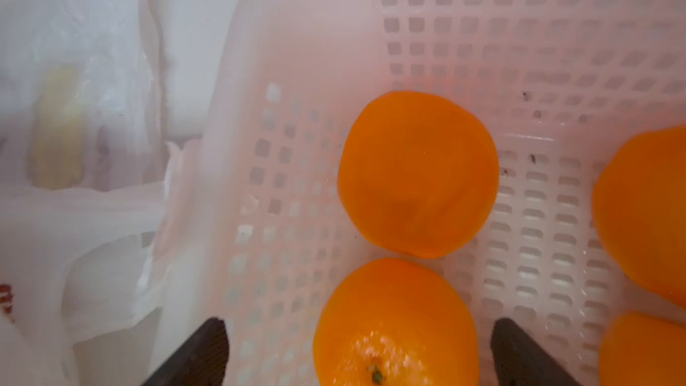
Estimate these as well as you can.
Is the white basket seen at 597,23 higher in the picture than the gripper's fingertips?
Yes.
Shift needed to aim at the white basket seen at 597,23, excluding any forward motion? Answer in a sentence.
The offset is 8.6 centimeters to the right and 7.4 centimeters up.
